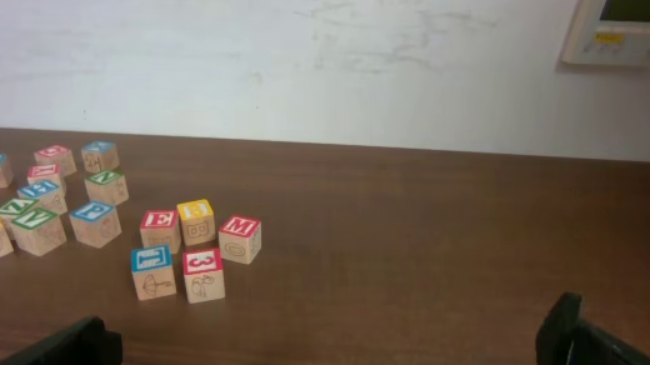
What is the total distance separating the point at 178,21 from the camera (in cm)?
54.3

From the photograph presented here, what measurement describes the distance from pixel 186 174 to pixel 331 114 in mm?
228

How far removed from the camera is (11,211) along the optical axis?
0.364 meters

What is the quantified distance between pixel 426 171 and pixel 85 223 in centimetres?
42.0

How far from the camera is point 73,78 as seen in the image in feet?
1.890

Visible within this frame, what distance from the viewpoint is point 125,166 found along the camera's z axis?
1.714 feet

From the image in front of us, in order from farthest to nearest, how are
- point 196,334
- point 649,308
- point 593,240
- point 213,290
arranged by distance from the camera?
point 593,240 → point 649,308 → point 213,290 → point 196,334

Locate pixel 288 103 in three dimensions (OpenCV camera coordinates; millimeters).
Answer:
(-55, -116, 598)

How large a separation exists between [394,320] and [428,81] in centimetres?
37.6

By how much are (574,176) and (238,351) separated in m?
0.526

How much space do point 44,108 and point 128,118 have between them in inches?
5.04

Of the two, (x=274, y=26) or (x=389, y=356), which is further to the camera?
(x=274, y=26)

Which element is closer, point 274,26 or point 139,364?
point 139,364

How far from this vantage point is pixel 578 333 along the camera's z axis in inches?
3.22

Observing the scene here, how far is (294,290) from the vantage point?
1.127ft

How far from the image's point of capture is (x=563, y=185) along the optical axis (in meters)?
0.557

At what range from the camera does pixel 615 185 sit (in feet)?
1.863

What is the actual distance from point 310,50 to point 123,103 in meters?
0.291

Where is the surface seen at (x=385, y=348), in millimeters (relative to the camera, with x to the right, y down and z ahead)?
(44, 122, 297)

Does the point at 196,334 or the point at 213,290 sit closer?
the point at 196,334

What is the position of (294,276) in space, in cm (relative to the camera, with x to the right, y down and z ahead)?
(-2.8, 8.4, 35.8)

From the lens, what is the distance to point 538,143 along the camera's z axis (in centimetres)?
63.2

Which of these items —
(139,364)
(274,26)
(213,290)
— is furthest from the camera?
(274,26)
